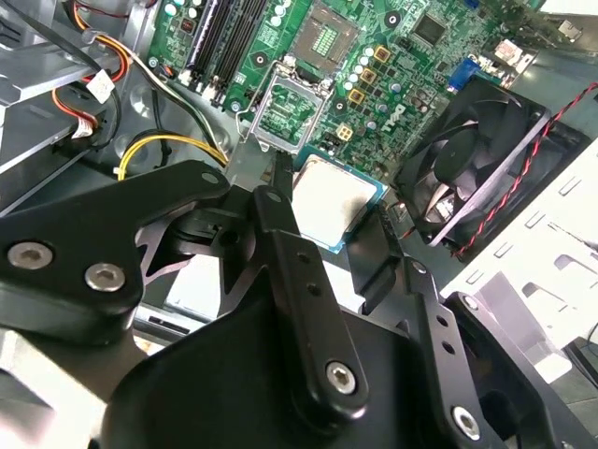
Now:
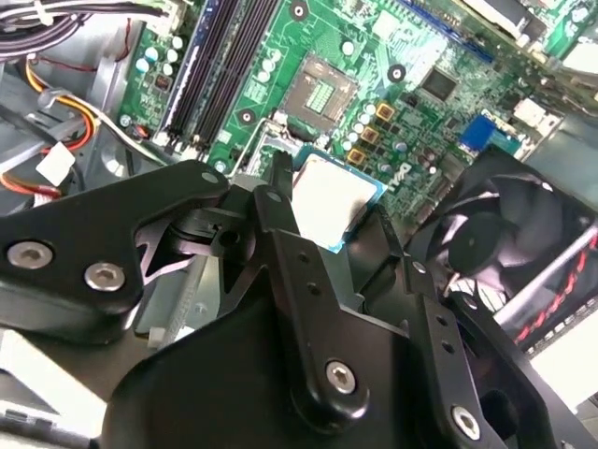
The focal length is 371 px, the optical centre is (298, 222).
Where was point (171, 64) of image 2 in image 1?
[195, 8]
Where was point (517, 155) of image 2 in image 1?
hidden
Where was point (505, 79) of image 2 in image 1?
[489, 25]
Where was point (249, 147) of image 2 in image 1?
[262, 87]
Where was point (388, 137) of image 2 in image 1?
[384, 80]
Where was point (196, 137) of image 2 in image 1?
[216, 77]
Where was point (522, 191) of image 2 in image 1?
[497, 114]
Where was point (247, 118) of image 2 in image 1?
[260, 60]
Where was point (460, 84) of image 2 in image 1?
[448, 30]
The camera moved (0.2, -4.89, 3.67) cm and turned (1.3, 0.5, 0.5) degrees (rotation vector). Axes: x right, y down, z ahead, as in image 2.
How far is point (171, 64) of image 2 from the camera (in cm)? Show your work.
Same point in image 1: (195, 8)
Lens distortion: small
Without the rotation = (195, 8) rotated by (-1.3, -0.5, -0.5) degrees = (191, 19)
Parallax in y = 19 − 64 = -45 px
Pixels from centre = 19 − 222 = -203 px
Depth = (focal length × move down − pixels from centre × move ahead) / parallax = (371 × (-4.89) − (-203) × 3.67) / (-45) = (-1814.19 − (-745.01)) / (-45) = -1069.18 / (-45) = 23.8 cm
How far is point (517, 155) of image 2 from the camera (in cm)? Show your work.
Same point in image 1: hidden, so can't triangulate
Depth by eye ≈ 24.3 cm
